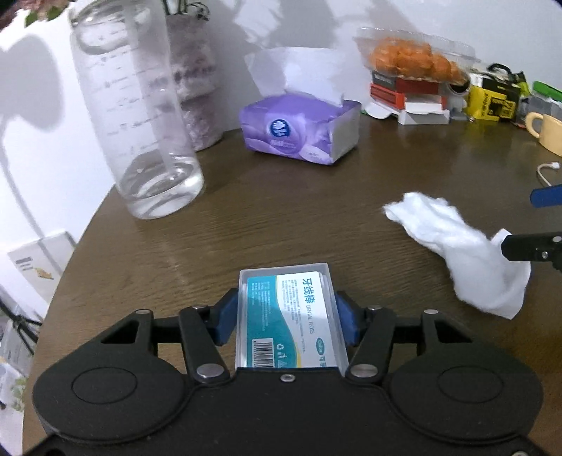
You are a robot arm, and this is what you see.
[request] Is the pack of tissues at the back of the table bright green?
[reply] No, it is purple.
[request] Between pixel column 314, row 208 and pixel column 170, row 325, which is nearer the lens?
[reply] pixel column 170, row 325
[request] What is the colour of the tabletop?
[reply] The tabletop is dark brown.
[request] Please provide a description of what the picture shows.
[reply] A black gripper is positioned around a small packaged item on a table, with a crumpled white tissue or cloth, a pack of tissues, a clear glass vase and various other items beyond it.
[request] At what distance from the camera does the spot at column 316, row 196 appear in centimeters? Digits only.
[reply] 26.7
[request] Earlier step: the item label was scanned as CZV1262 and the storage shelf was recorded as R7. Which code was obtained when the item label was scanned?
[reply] CZV1262
